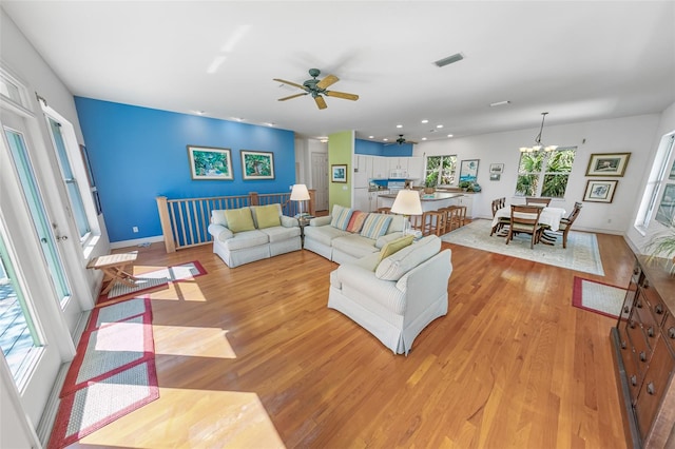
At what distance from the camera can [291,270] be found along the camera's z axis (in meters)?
3.57

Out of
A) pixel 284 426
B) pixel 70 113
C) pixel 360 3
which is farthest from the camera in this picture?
pixel 70 113

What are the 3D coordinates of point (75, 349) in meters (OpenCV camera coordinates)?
(-2.23, 1.06, 1.92)

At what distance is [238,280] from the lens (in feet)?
10.6

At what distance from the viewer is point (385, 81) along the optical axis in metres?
3.03

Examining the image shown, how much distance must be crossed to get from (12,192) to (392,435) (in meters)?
3.04

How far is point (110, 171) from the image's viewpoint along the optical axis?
4.12m

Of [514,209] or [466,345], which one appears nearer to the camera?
[466,345]

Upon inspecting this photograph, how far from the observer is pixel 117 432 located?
1.36 metres

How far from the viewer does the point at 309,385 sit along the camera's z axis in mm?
1666

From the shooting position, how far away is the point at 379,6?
5.50ft

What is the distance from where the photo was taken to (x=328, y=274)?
3453 mm

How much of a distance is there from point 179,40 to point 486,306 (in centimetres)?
424

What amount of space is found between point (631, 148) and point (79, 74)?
10.2 m

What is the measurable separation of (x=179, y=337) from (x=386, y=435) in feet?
6.38

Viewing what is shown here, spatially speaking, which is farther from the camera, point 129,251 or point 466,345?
point 129,251

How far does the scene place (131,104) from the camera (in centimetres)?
414

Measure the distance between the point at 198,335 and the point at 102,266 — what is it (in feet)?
5.59

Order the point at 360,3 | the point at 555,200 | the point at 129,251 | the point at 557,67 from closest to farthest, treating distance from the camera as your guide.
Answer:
1. the point at 360,3
2. the point at 557,67
3. the point at 129,251
4. the point at 555,200

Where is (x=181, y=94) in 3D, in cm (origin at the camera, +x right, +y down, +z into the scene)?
(-245, -205, 356)

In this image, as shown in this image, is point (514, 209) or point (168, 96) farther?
point (514, 209)

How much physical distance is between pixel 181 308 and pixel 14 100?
222 centimetres

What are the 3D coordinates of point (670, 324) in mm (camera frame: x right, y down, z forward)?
(1774, 531, 1207)
